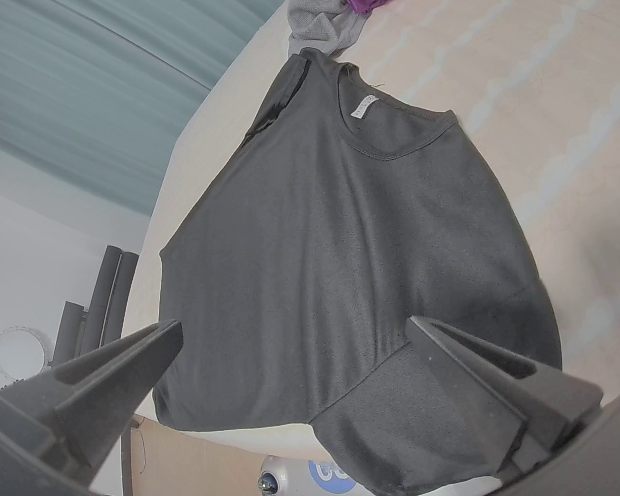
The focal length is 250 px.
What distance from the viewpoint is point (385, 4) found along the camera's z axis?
0.858 feet

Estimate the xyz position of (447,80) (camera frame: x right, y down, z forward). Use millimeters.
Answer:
(129, -144, 175)

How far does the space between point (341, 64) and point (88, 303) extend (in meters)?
2.513

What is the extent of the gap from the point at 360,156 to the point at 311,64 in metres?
0.215

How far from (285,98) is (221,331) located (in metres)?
0.360

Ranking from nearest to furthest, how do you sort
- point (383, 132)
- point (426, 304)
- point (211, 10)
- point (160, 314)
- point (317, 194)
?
point (426, 304) → point (383, 132) → point (317, 194) → point (160, 314) → point (211, 10)

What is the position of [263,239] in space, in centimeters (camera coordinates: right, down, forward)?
(-5.6, -0.9, 29.7)

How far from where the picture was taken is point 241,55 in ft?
2.957

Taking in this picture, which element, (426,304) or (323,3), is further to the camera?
(323,3)

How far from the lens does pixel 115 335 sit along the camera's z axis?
5.426 ft

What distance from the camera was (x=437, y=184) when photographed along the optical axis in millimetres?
165

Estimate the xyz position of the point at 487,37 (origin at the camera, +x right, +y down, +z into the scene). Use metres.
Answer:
(0.172, -0.181, 0.147)

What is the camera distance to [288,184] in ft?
0.962

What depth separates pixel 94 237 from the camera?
1852 millimetres

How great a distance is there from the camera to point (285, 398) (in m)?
0.201

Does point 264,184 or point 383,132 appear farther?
point 264,184

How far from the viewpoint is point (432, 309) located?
14.5cm

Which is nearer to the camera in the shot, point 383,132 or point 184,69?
point 383,132

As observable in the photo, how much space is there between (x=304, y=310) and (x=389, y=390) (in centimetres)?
9.6

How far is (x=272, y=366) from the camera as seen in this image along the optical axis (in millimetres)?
224

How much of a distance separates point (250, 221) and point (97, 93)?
1955 mm

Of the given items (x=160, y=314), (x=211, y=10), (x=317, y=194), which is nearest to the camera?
(x=317, y=194)

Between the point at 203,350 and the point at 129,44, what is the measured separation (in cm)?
181.7
